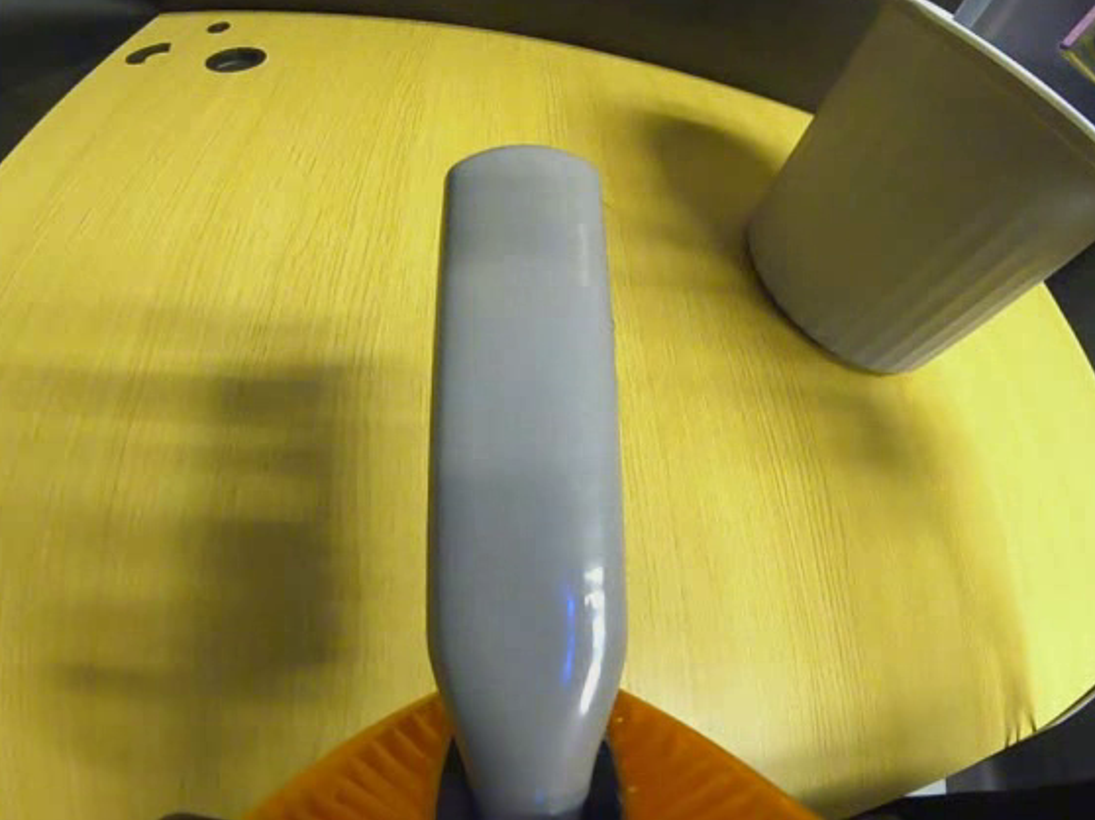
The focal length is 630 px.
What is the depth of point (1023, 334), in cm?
49.9
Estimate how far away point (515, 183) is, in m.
0.13
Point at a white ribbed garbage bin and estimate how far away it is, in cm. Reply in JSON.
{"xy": [929, 220], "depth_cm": 27.5}
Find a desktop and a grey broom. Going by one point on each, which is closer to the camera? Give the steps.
Desktop: pixel (163, 338), depth ≈ 27.6 cm
Grey broom: pixel (526, 456), depth ≈ 10.8 cm
Comparison: 10.8 < 27.6
Answer: grey broom
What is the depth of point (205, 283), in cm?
29.9
